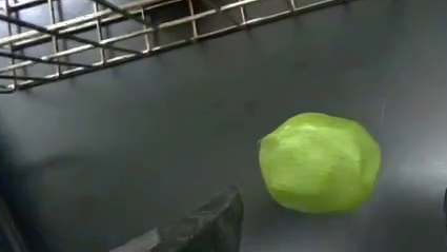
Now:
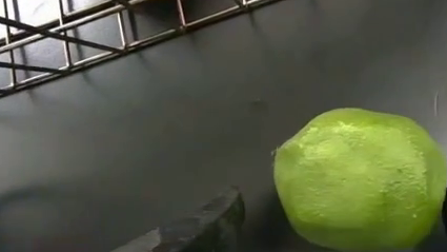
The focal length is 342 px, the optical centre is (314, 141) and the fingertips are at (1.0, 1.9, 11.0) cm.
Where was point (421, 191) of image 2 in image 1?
[356, 173]
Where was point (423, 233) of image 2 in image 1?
[358, 202]
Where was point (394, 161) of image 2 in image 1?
[339, 152]
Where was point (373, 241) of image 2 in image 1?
[325, 206]
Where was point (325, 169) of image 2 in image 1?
[293, 154]
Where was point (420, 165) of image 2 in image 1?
[356, 155]
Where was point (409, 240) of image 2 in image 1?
[350, 206]
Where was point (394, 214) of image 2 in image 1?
[338, 187]
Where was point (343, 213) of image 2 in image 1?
[304, 185]
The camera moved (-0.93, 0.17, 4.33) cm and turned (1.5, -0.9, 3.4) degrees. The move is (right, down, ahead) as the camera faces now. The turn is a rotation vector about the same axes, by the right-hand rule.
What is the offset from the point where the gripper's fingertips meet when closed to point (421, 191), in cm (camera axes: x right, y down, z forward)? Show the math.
In image 1: (356, 173)
Lens distortion: small
With the camera's turn undone = (356, 173) rotated by (-1.5, 0.9, -3.4) degrees = (364, 179)
Shift in x = 364 - 421 = -57 px
Pixels from centre = 364 - 314 = 50 px
Depth = (focal length * move right - pixels from centre * move ahead) / shift = (342 * (-0.93) - 50 * 4.33) / (-57) = (-318.06 - 216.5) / (-57) = -534.56 / (-57) = 9.4 cm
Right of the camera = (x - centre x) * depth / focal length = (421 - 314) * 9.4 / 342 = 2.9 cm
Down from the camera = (y - centre y) * depth / focal length = (191 - 141) * 9.4 / 342 = 1.4 cm
Offset = (right, down, depth) - fingertips = (2.9, 1.4, 9.4) - (1.0, 1.9, 11.0) = (1.9, -0.5, -1.6) cm
Between the fingers? maybe
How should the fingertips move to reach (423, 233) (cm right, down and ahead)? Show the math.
In image 1: (358, 202)
Lens distortion: small
With the camera's turn undone = (358, 202) rotated by (-1.5, 0.9, -3.4) degrees = (368, 209)
Shift in x = 368 - 423 = -55 px
Pixels from centre = 368 - 314 = 54 px
Depth = (focal length * move right - pixels from centre * move ahead) / shift = (342 * (-0.93) - 54 * 4.33) / (-55) = (-318.06 - 233.82) / (-55) = -551.88 / (-55) = 10.0 cm
Right of the camera = (x - centre x) * depth / focal length = (423 - 314) * 10.0 / 342 = 3.2 cm
Down from the camera = (y - centre y) * depth / focal length = (233 - 141) * 10.0 / 342 = 2.7 cm
Offset = (right, down, depth) - fingertips = (3.2, 2.7, 10.0) - (1.0, 1.9, 11.0) = (2.2, 0.8, -1.0) cm
Between the fingers? maybe
